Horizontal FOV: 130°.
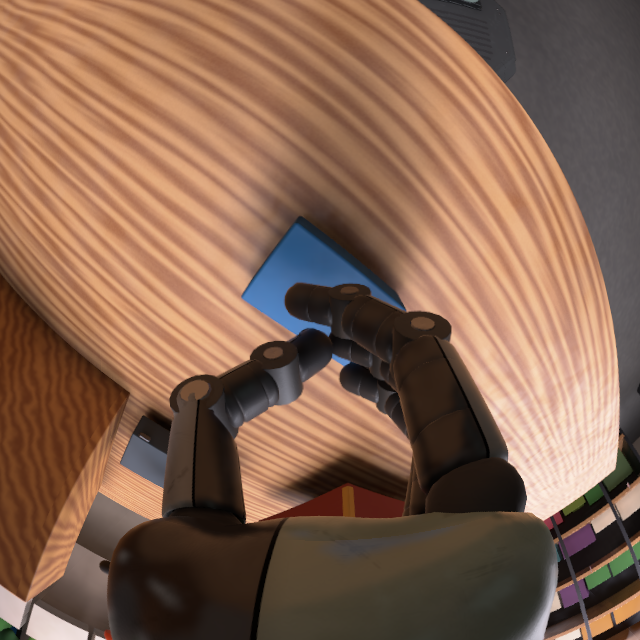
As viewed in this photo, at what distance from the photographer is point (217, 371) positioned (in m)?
0.24

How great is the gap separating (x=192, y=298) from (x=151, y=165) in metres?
0.11

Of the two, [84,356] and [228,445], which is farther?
[84,356]

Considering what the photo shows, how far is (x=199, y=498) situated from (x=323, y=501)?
0.846ft

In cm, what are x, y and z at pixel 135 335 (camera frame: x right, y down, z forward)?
(-17.2, 1.4, 22.3)

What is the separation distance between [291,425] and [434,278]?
0.646 ft

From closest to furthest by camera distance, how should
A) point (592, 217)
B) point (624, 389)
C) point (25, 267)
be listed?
point (25, 267)
point (592, 217)
point (624, 389)

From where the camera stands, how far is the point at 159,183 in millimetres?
160

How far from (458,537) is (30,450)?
0.31 meters

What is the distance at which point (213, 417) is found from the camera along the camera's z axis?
0.264ft

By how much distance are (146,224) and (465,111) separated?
0.789 feet

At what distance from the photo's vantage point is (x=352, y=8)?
0.326ft

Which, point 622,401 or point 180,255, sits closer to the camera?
point 180,255

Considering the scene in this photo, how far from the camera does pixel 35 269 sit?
0.19 metres

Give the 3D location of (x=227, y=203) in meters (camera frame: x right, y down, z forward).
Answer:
(-0.062, -0.078, 0.170)

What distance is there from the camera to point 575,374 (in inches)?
9.75

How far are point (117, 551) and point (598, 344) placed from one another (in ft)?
1.41

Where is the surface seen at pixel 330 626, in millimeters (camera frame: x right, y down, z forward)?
(1, 30, 16)

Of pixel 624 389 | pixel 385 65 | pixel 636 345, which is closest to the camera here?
pixel 385 65

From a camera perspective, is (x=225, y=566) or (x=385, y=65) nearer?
(x=225, y=566)

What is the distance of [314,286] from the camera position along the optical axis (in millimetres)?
111

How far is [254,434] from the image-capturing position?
284 mm

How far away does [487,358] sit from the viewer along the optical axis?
0.759 ft
